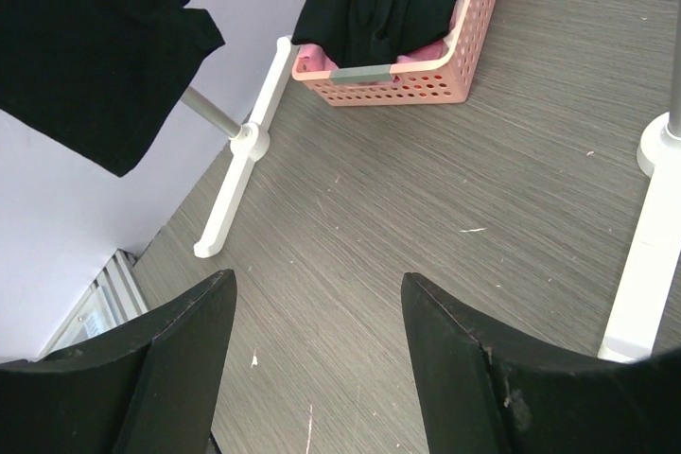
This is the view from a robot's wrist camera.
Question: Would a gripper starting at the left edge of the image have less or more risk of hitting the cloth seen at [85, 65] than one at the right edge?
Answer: more

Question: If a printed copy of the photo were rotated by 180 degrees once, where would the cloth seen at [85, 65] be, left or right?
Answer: right

